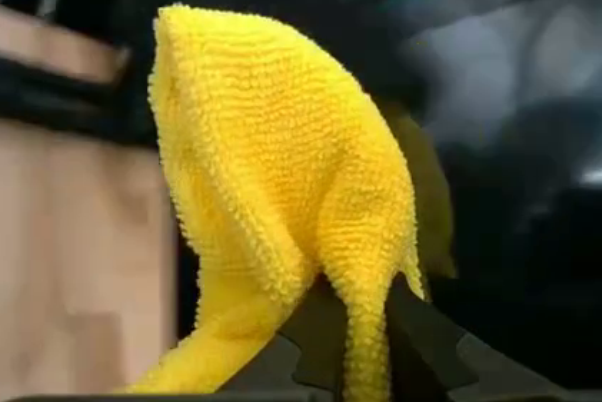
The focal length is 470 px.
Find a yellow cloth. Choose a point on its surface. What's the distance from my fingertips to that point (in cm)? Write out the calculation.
Where the fingertips would meet: at (361, 296), depth ≈ 10.9 cm
Yellow cloth: at (285, 170), depth ≈ 9.5 cm
Forward = object depth − fingertip depth = 9.5 − 10.9 = -1.4 cm
Right of the fingertips ≈ -1.7 cm
Down from the fingertips ≈ -2.8 cm
Distance = √(forward² + right² + down²) = √((-1.4)² + (-1.7)² + (-2.8)²) = 3.6 cm
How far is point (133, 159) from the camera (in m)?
0.448
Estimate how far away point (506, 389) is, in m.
0.058
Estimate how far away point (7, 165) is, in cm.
35.9
